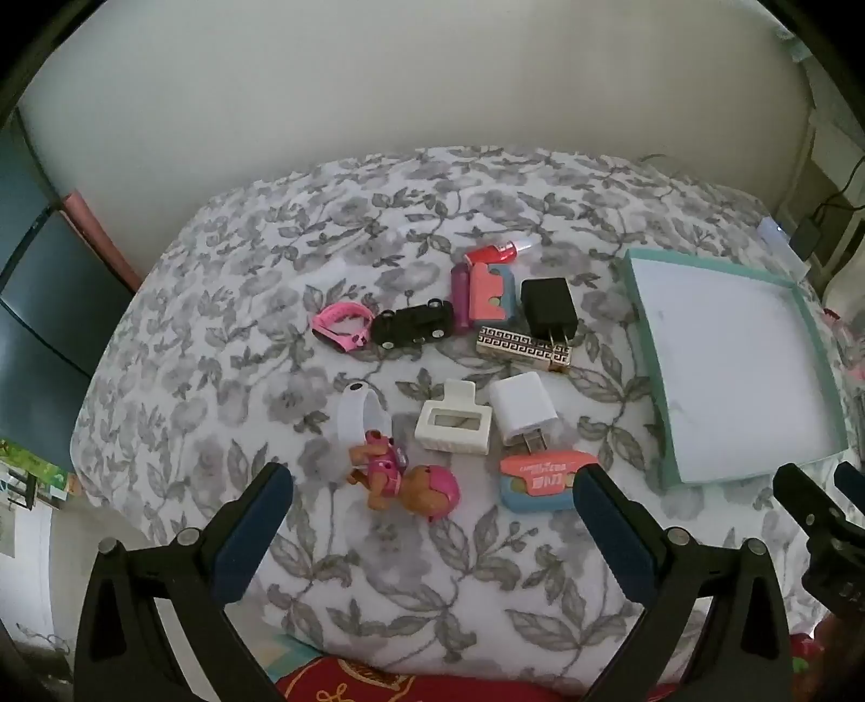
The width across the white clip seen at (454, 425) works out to five centimetres.
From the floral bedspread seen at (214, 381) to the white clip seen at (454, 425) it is twenty-eight centimetres.
